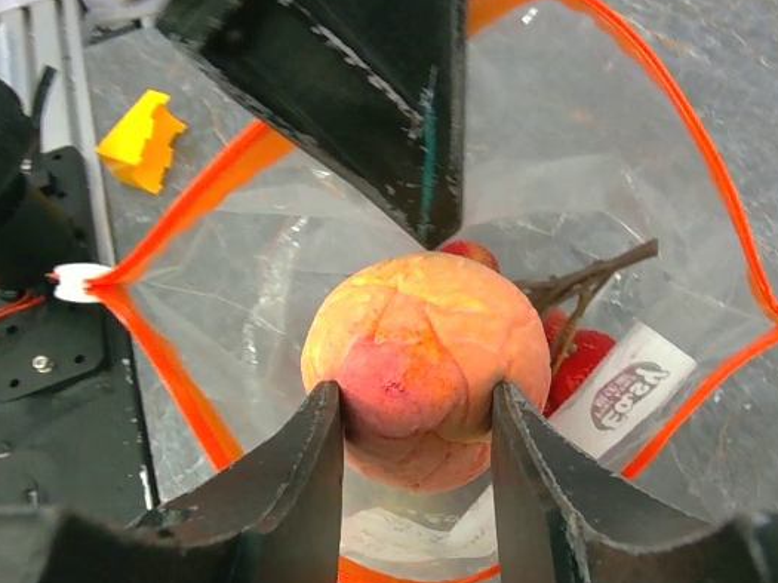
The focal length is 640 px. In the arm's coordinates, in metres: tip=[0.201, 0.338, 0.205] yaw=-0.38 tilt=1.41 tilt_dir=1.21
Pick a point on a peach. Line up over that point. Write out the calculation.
Peach: at (424, 333)
Going straight down, the gripper lands at: (421, 393)
Offset right in the picture ≈ 0.002 m
Offset up in the picture ≈ 0.008 m
Picture right, in the arm's axes = (cos(yaw), sin(yaw)) = (cos(-0.38), sin(-0.38)) = (0.929, -0.371)
Picture up, in the arm's axes = (-sin(yaw), cos(yaw)) = (0.371, 0.929)
Move = offset right × picture right + offset up × picture up = 0.002 × (0.929, -0.371) + 0.008 × (0.371, 0.929) = (0.005, 0.007) m
Goal = tip + move = (0.201, 0.338) + (0.005, 0.007) = (0.206, 0.345) m
Length of the move = √(0.005² + 0.007²) = 0.009 m
Lined up to begin with (within 0.02 m)? 0.009 < 0.02, so yes
